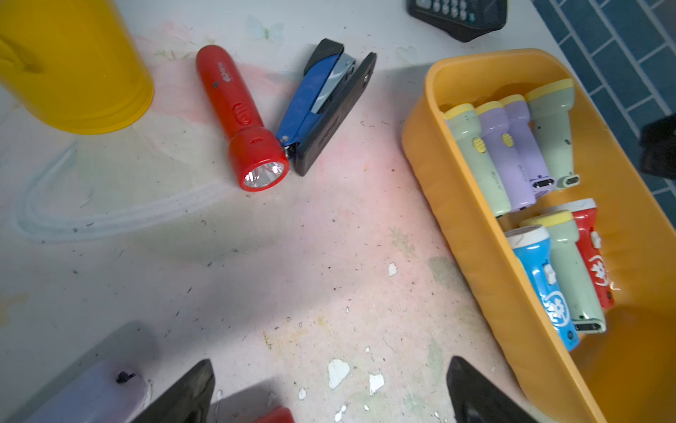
1. Which way is the red flashlight at (259, 162), left or right of the gripper jaws? Reply in plain English.
My answer: left.
2. So if I just push forward from here, do I pass within 50 millimetres of the stapler at (332, 87)? Answer yes or no.
No
3. To point directly at the red flashlight at (259, 162), which way does the arm need to shift in the wrist camera view, upward or downward? Reply in plain English.
Up, as the camera sees it.
4. Along the approach direction, how far is the red flashlight at (259, 162) past the fingertips? Reply in plain English.
Looks like 122 millimetres.
